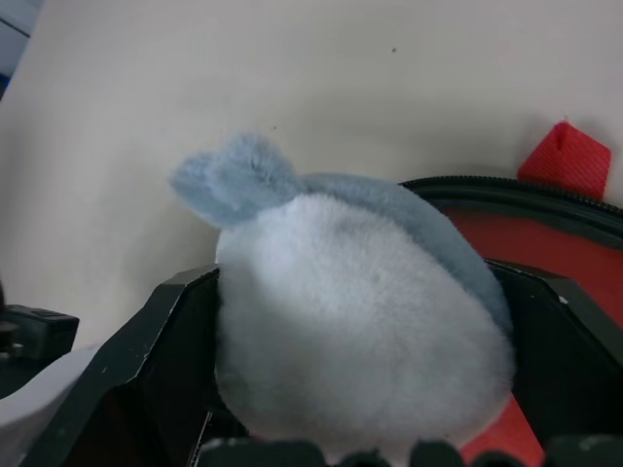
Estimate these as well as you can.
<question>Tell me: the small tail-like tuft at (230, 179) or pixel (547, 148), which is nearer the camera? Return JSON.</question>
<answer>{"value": "small tail-like tuft at (230, 179)"}</answer>
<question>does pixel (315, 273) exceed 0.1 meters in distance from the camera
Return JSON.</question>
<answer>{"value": false}</answer>
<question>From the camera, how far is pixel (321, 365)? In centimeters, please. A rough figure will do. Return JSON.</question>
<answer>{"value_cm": 8}</answer>
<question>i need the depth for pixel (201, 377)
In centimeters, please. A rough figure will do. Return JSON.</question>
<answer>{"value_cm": 8}</answer>
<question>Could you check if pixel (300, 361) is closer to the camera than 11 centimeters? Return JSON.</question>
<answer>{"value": true}</answer>
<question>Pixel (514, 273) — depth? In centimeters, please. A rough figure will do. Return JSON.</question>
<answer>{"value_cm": 8}</answer>
